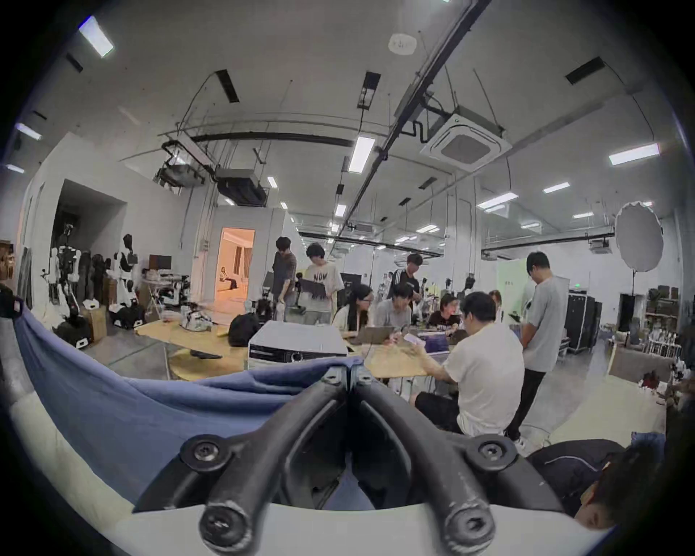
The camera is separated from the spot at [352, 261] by 814.2cm.
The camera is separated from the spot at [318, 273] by 263.1cm.
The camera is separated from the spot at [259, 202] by 542.3cm.
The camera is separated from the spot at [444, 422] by 91.1cm.
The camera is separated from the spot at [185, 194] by 442.2cm.
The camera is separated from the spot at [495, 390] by 75.6cm.
